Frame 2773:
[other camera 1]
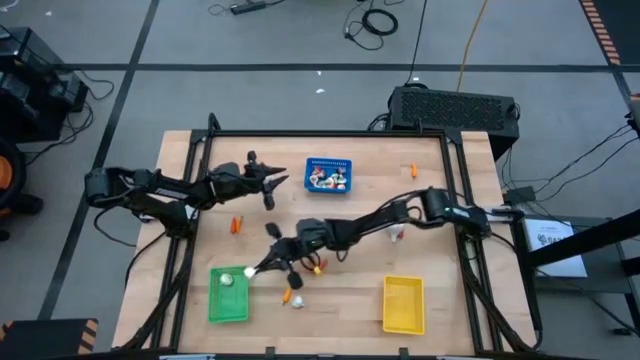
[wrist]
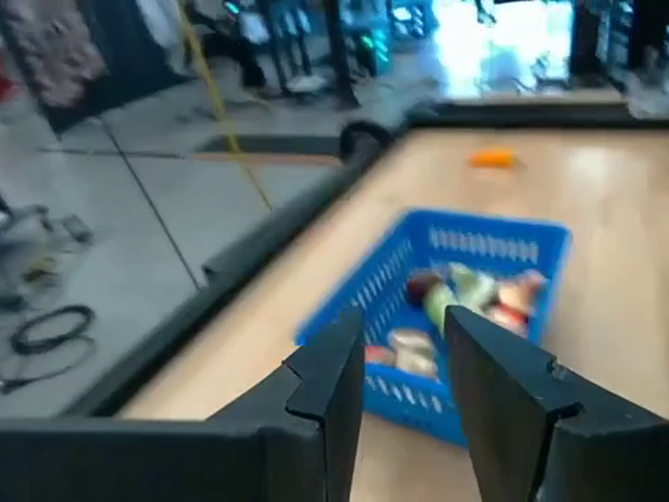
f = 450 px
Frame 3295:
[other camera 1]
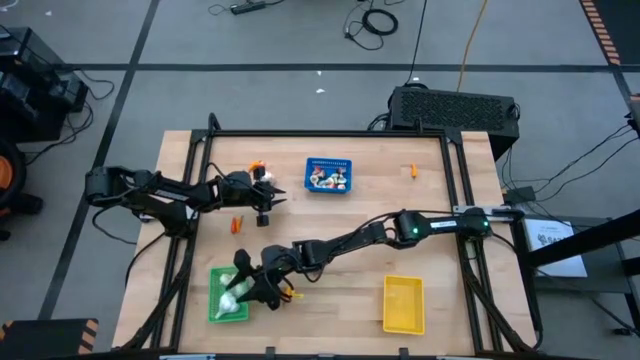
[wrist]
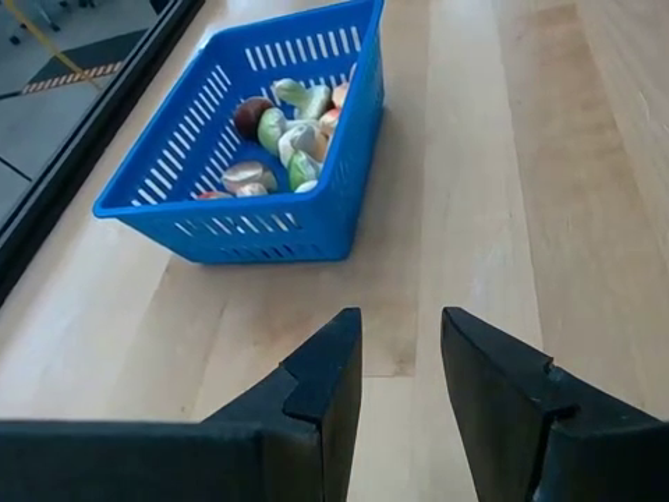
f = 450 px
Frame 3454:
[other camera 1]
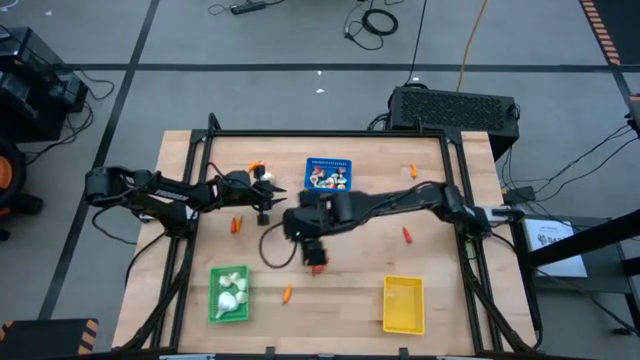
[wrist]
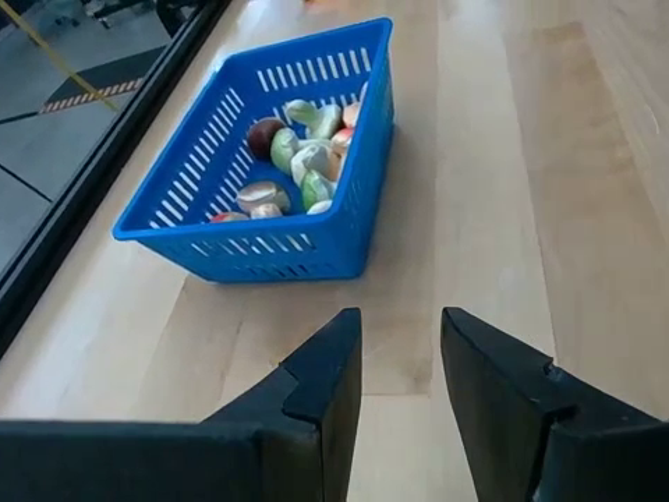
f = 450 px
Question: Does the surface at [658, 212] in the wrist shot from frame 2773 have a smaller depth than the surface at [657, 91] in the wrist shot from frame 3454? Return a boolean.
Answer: False

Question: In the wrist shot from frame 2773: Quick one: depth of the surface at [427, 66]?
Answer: 174.7 inches

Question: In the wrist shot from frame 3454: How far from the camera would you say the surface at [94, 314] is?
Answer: 10.7 inches

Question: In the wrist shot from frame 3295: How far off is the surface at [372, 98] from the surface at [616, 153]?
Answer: 4.8 inches

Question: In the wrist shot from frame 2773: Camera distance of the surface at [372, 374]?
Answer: 8.3 inches

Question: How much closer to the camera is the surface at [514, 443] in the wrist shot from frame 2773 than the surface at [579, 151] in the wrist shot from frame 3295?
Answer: 5.5 inches

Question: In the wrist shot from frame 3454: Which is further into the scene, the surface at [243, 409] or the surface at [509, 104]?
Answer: The surface at [509, 104]

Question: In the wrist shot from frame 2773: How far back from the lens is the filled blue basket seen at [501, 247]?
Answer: 11.8 inches

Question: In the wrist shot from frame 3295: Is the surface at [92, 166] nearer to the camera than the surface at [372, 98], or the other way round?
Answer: The surface at [372, 98]

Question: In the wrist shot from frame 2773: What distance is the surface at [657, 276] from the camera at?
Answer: 11.9 inches

